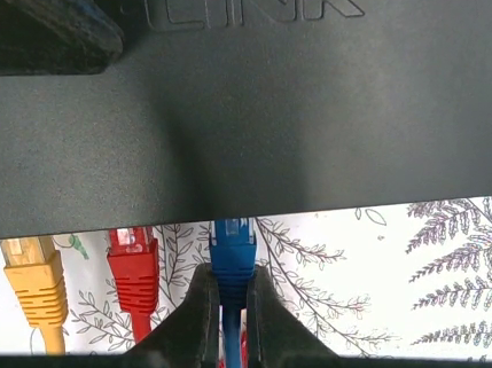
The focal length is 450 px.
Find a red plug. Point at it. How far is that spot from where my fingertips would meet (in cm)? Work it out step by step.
Where the fingertips would meet: at (235, 275), depth ~ 14.9 cm
Red plug: at (133, 245), depth ~ 12.4 cm
Forward = object depth - fingertip depth = 12.4 - 14.9 = -2.5 cm
Right of the fingertips ~ -2.8 cm
Down from the fingertips ~ -1.1 cm
Distance = sqrt(forward**2 + right**2 + down**2) = sqrt((-2.5)**2 + (-2.8)**2 + (-1.1)**2) = 3.9 cm
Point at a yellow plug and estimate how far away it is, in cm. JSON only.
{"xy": [34, 269], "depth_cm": 12.4}
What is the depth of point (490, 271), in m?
0.162
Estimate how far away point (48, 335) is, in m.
0.134
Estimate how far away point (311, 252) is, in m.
0.161
